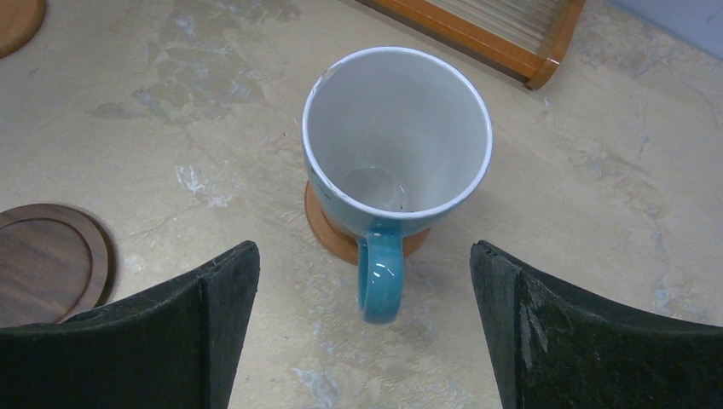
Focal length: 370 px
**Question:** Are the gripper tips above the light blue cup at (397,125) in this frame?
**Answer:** no

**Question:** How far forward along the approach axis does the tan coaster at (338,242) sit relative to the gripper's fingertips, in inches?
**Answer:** 2.1in

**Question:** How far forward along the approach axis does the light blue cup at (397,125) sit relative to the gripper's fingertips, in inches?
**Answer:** 3.4in

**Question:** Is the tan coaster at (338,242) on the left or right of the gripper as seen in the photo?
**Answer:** left

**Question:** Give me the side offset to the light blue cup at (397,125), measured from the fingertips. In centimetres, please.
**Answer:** right by 1.8cm

